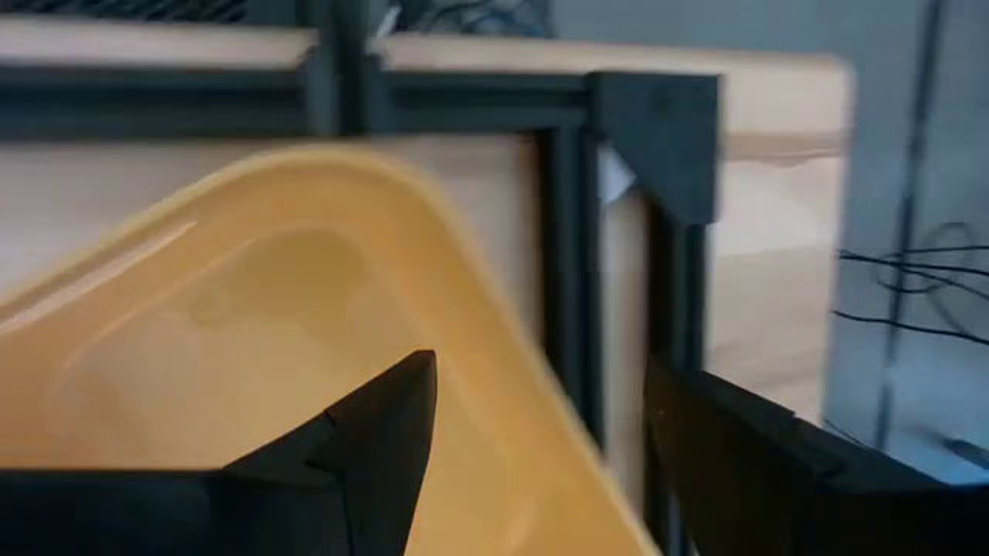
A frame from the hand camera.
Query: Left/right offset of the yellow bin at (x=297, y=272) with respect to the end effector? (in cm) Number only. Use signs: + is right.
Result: -7.9
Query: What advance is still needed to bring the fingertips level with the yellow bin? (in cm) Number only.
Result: 6.6
